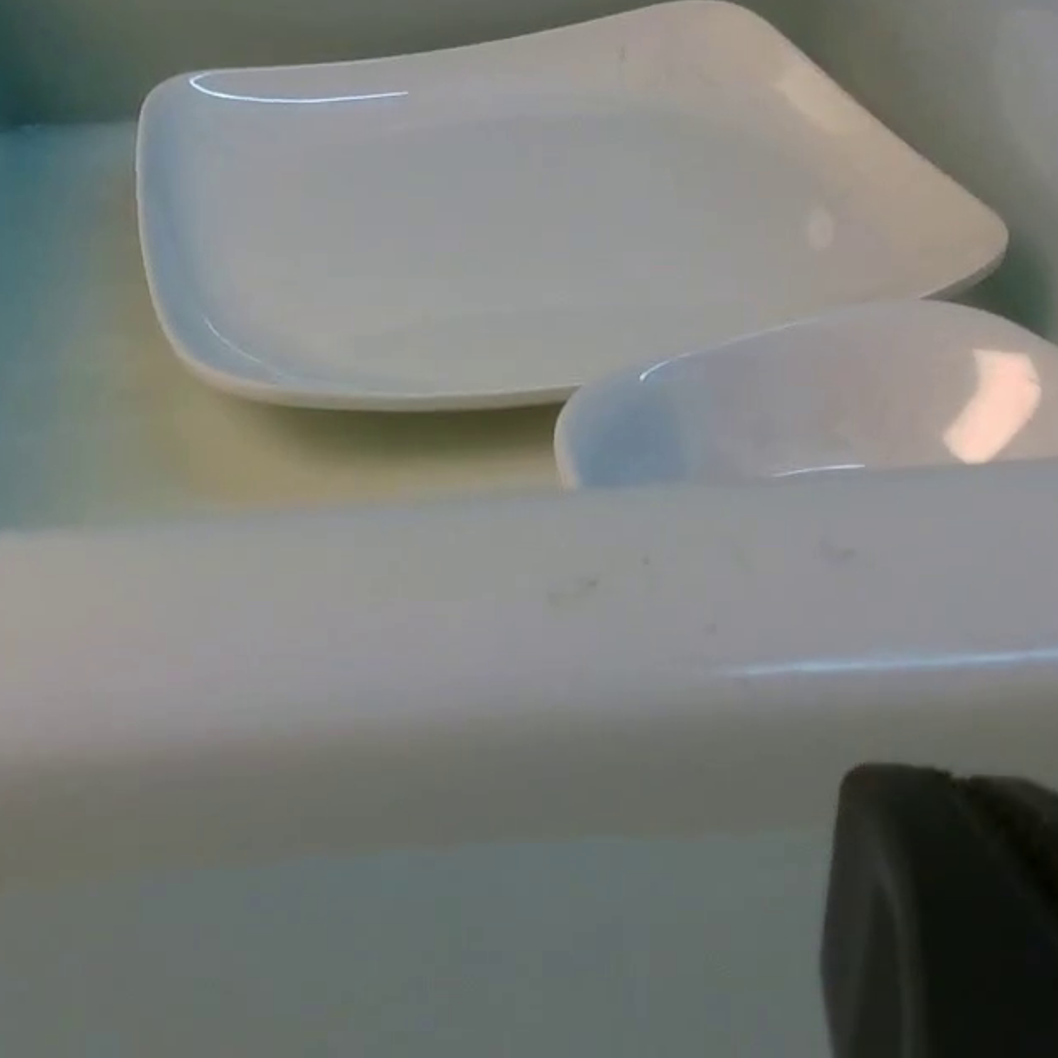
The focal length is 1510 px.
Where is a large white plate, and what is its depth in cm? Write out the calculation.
Pixel: (474, 224)
Edges: (147, 270), (918, 156)
Span in the image = √((918 − 147)² + (270 − 156)²) = 779 px
Real span ≈ 24.0 cm
Distance = focal length × real span ÷ span in the image = 1510 × 24.0 ÷ 779 = 46.5 cm
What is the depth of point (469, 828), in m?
0.14
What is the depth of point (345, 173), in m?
0.53
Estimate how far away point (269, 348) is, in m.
0.44
